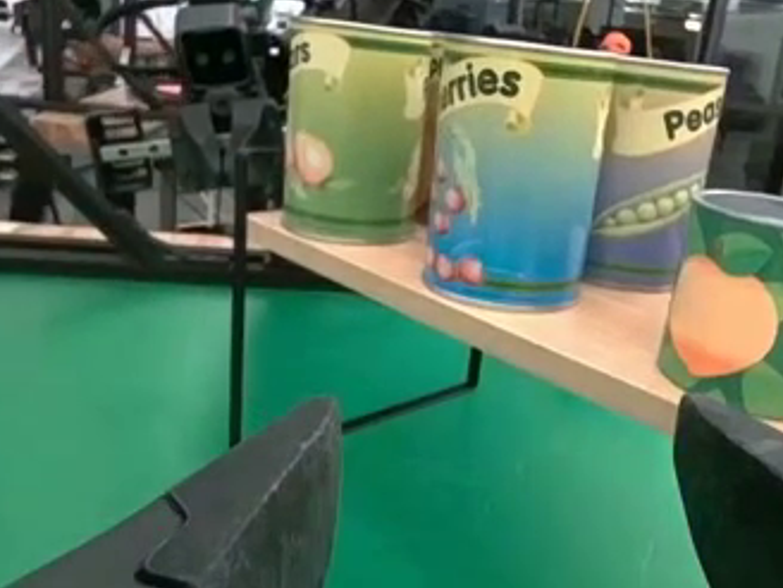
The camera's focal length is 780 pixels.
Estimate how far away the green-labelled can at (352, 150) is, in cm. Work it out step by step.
True size ≈ 9.8 cm
Edge pixels: (344, 239), (364, 25)
Size in pixels = √((364 - 344)² + (239 - 25)²) = 215 px
Depth = focal length · true size / size in pixels = 780 · 9.8 / 215 = 35.6 cm
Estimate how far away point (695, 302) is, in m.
0.241
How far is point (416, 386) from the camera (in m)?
0.573
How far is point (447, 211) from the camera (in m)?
0.307
